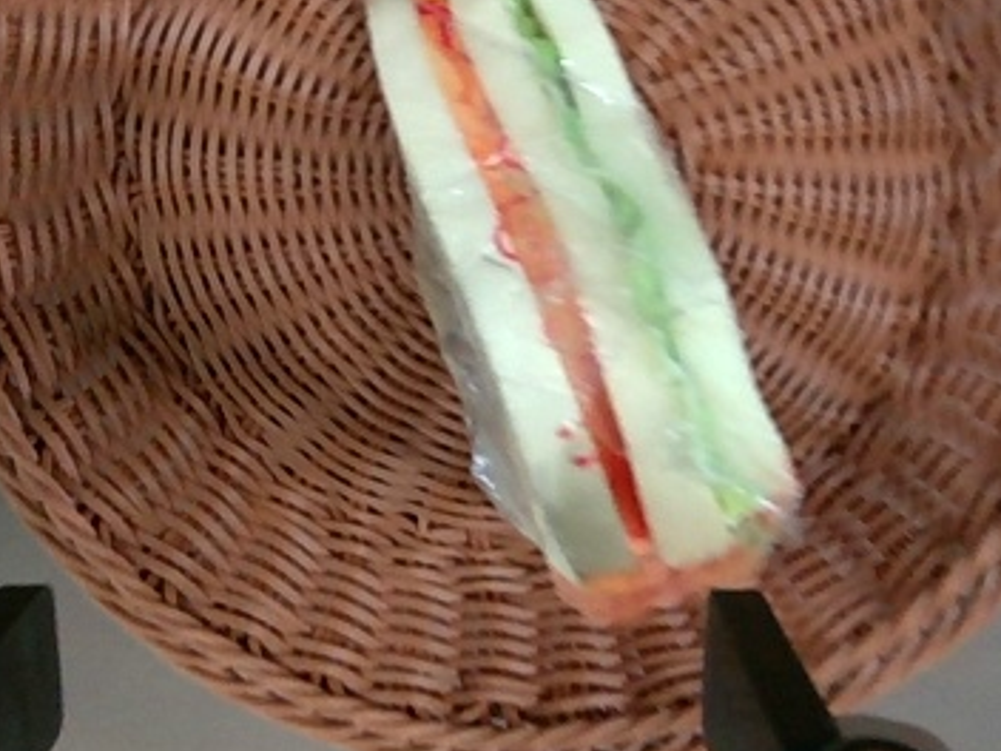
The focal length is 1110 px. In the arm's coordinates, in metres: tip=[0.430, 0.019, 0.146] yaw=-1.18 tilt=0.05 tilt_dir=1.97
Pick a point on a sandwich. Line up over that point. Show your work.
Sandwich: pixel (629, 450)
Spot straight below the gripper: (449, 365)
Error right in the image ≈ 0.039 m
Error up in the image ≈ 0.012 m (measured parallel to the ground, though from here the point appears below the landing spot)
Image right, in the arm's axes = (cos(yaw), sin(yaw)) = (cos(-1.18), sin(-1.18)) = (0.381, -0.925)
Image up, in the arm's axes = (-sin(yaw), cos(yaw)) = (0.925, 0.381)
Move = error right · image right + error up · image up = 0.039 · (0.381, -0.925) + 0.012 · (0.925, 0.381) = (0.026, -0.032) m
Target = tip + move = (0.430, 0.019) + (0.026, -0.032) = (0.456, -0.013) m
Distance to move = √(0.026² + (-0.032)²) = 0.041 m
Lined up before the move (within 0.02 m)? 0.041 ≥ 0.02, so no
